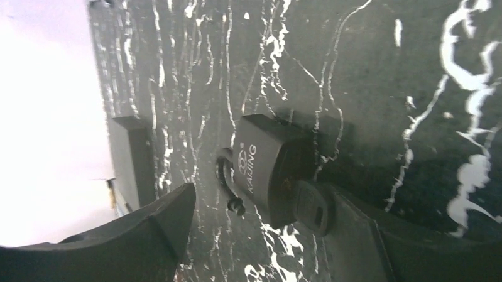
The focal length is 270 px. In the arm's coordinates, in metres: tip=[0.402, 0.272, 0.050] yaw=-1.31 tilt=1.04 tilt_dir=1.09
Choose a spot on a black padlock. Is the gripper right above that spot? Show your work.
Black padlock: pixel (270, 158)
Spot straight below the gripper: (259, 188)
Gap right in the picture ≈ 0.009 m
Gap up in the picture ≈ 0.018 m
Picture right, in the arm's axes = (cos(yaw), sin(yaw)) = (cos(-1.31), sin(-1.31)) = (0.258, -0.966)
Picture up, in the arm's axes = (-sin(yaw), cos(yaw)) = (0.966, 0.258)
Move = gap right × picture right + gap up × picture up = 0.009 × (0.258, -0.966) + 0.018 × (0.966, 0.258) = (0.020, -0.004) m
Target = tip + move = (0.402, 0.272) + (0.020, -0.004) = (0.422, 0.268) m
Length of the move = √(0.020² + (-0.004)²) = 0.02040 m
Lined up (within 0.02 m)? 0.02040 ≥ 0.02, so no
